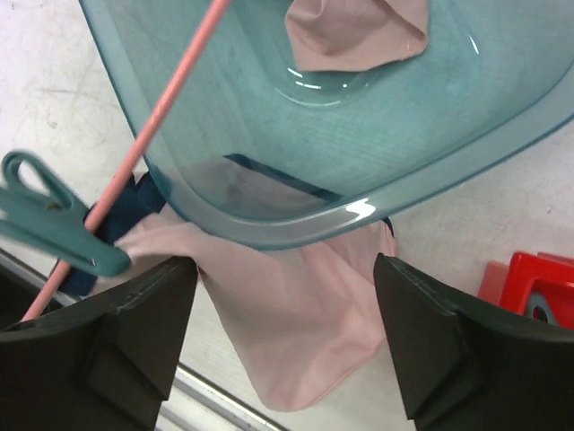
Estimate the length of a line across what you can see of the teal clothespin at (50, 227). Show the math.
True span ≈ 2.1 cm
Endpoints: (32, 246), (78, 199)
Apparent span = √((78 − 32)² + (246 − 199)²) = 66 px
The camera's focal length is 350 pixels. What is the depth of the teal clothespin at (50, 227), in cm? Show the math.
Depth = focal length × true span ÷ apparent span = 350 × 2.1 ÷ 66 = 11.1 cm
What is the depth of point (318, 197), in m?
0.258
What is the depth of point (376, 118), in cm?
25.2
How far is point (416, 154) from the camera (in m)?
0.244
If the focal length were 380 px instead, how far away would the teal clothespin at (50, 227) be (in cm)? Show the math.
Depth = focal length × true span ÷ apparent span = 380 × 2.1 ÷ 66 = 12.1 cm
